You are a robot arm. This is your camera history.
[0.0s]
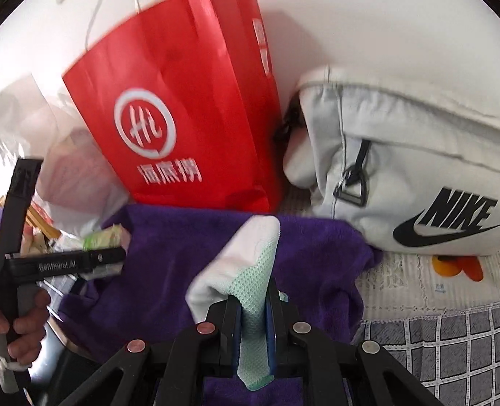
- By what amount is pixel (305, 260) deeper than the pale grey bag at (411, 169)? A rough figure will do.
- roughly 2 in
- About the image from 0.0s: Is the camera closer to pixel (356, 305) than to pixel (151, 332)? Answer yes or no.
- yes
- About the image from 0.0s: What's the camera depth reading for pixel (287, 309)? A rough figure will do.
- roughly 3 in
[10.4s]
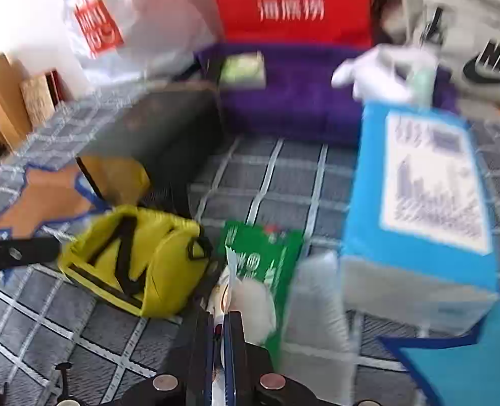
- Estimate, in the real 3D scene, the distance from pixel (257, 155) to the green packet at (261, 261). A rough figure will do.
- roughly 5 in
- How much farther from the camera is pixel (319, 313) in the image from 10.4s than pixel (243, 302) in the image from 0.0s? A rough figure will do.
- 3 in
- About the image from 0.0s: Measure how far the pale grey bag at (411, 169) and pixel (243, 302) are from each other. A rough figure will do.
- roughly 7 in
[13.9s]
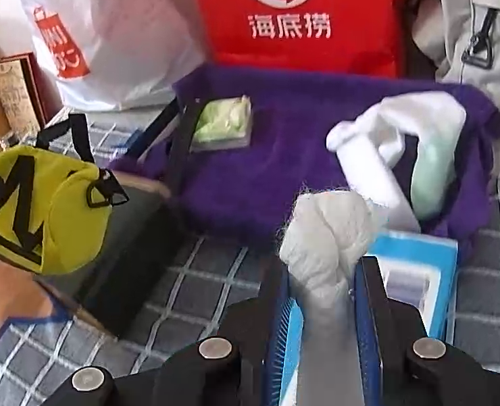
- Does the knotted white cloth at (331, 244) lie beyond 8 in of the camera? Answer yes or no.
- no
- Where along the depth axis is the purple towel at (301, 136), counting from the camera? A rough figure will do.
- roughly 17 in
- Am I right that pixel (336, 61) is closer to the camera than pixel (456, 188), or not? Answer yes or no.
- no
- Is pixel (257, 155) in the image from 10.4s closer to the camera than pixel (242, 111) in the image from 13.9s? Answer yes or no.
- yes
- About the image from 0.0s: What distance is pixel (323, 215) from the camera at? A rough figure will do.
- roughly 9 in
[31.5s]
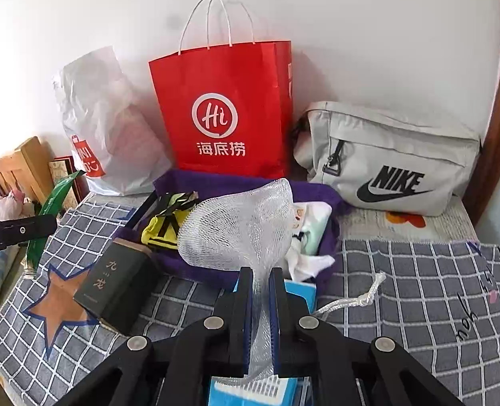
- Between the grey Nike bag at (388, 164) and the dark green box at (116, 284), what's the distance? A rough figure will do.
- roughly 17 in
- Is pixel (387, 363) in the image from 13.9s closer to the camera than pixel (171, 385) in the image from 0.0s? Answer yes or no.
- no
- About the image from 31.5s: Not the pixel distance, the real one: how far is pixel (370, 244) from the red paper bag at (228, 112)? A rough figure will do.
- roughly 12 in
